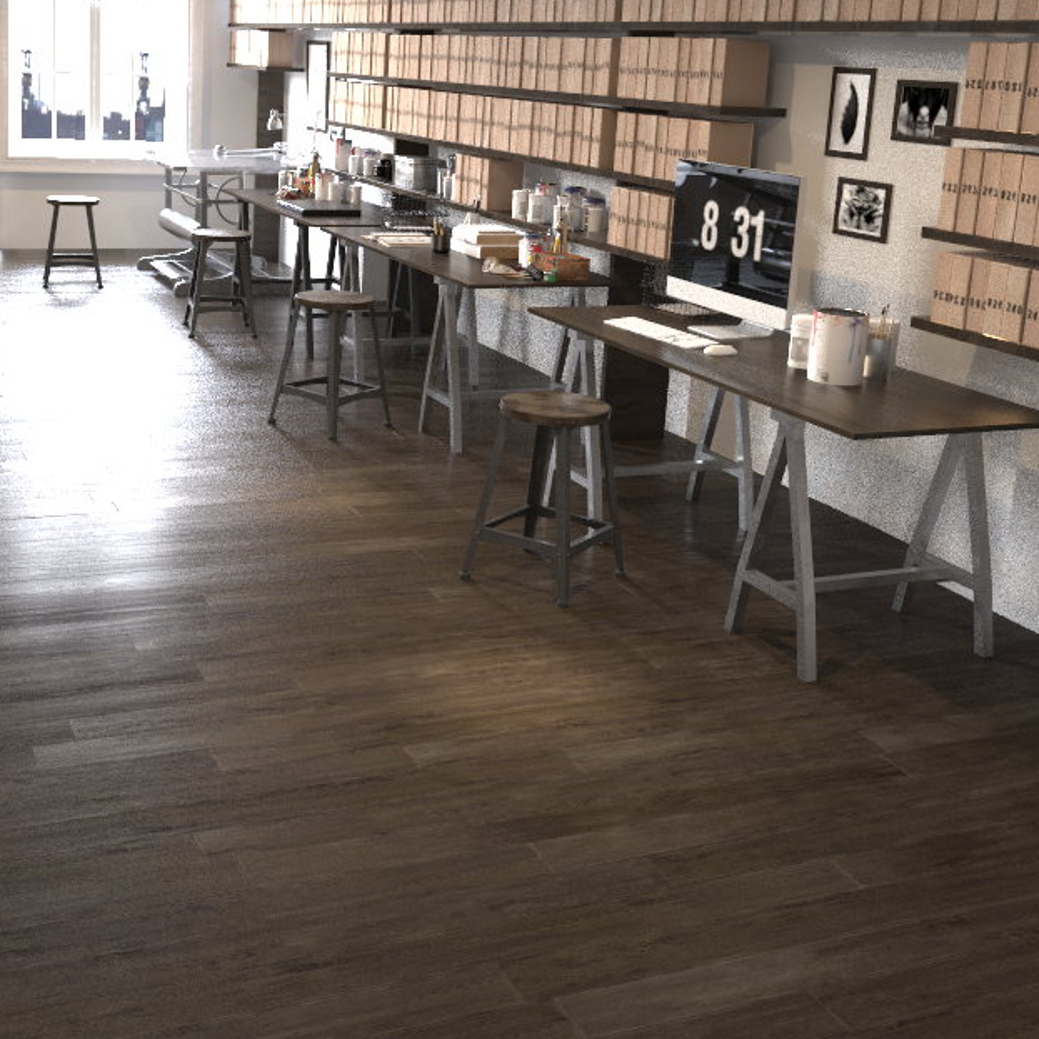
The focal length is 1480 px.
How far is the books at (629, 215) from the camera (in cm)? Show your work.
Edge pixels: (631, 188), (625, 248)
True span ≈ 22.8 cm
Span in pixels = √((631 − 625)² + (248 − 188)²) = 60 px
Distance = focal length × true span ÷ span in pixels = 1480 × 22.8 ÷ 60 = 562.4 cm
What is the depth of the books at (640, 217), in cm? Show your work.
Edge pixels: (646, 190), (635, 251)
True span ≈ 23.2 cm
Span in pixels = √((646 − 635)² + (251 − 190)²) = 62 px
Distance = focal length × true span ÷ span in pixels = 1480 × 23.2 ÷ 62 = 553.8 cm
